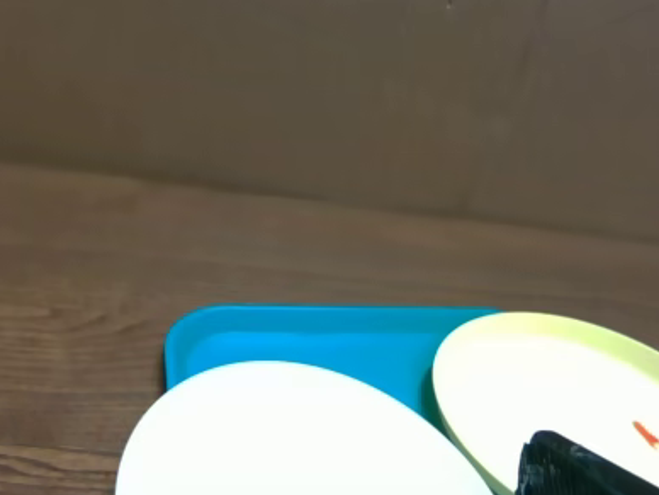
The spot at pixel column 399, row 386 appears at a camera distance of 374 millimeters.
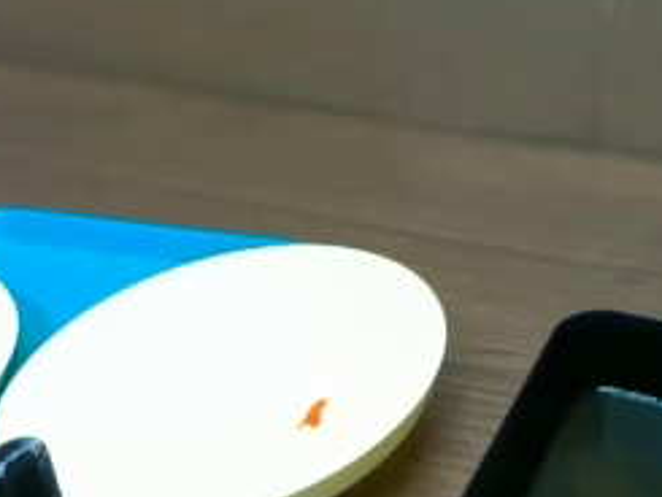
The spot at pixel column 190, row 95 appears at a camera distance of 784 millimeters.
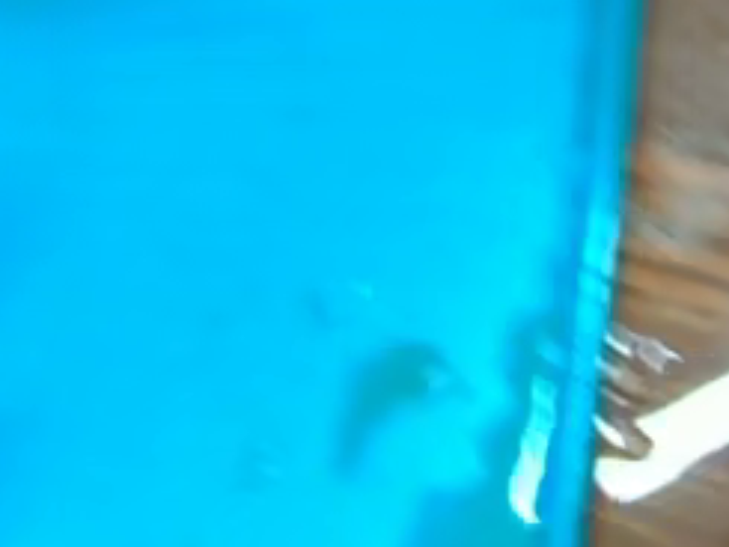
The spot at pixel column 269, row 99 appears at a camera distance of 347 millimeters.
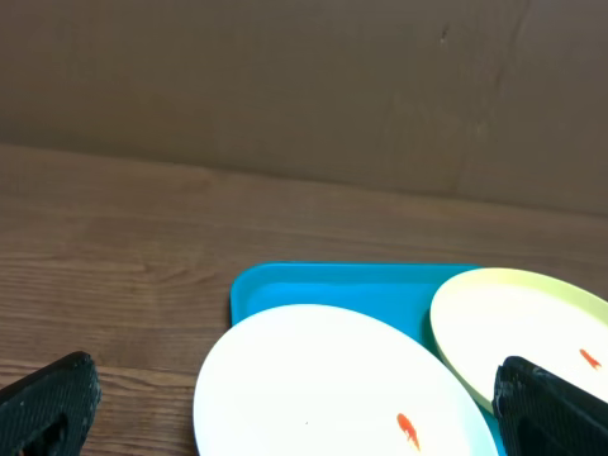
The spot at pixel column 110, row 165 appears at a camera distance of 556 millimeters.
